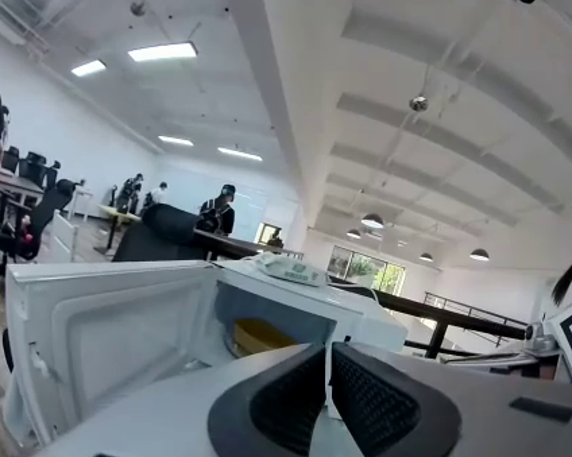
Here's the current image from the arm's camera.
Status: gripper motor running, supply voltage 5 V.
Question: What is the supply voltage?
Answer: The supply voltage is 5 V.

Question: What's the spatial distance between the container @ (254, 339) and the spot at (162, 349) in feet? Answer in JSON.
Answer: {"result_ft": 0.7}

Question: Find how much deeper the spot at (143, 228) is than the container @ (254, 339) in this image. I need it in feet. Answer in JSON.
Answer: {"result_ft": 1.8}

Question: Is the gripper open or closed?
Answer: The gripper looks almost closed, with only a narrow gap at the tips.

Question: Estimate depth: the spot at (383, 271). I need it in feet. Answer in JSON.
Answer: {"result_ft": 19.0}

Question: Which one is farther, camera-wise: the spot at (162, 349) or the spot at (506, 167)? Answer in JSON.
Answer: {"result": "spot at (506, 167)"}

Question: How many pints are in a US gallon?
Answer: Eight pints

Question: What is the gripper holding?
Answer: Nothing that can be seen.

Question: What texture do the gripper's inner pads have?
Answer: The dark inner pads have a bumpy, grid-like texture.

